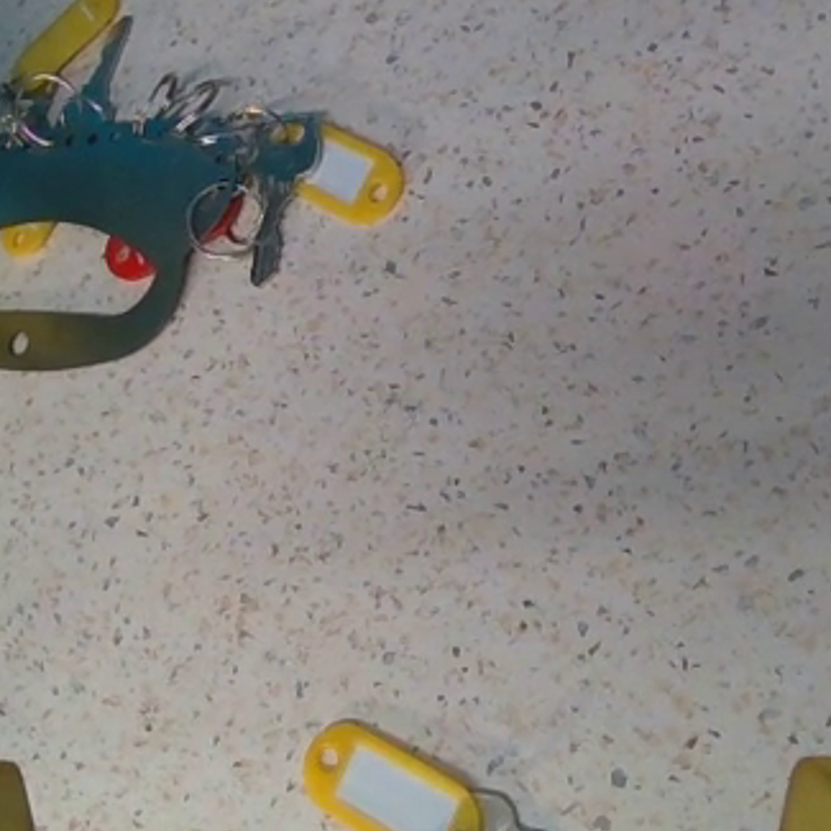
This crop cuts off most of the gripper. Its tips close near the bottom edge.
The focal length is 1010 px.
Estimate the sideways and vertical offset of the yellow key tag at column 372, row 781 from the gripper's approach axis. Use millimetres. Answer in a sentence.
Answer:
The gripper should go 6 millimeters left and 108 millimeters down.
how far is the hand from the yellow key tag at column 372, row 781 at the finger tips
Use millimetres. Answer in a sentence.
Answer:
It measures 156 millimeters.
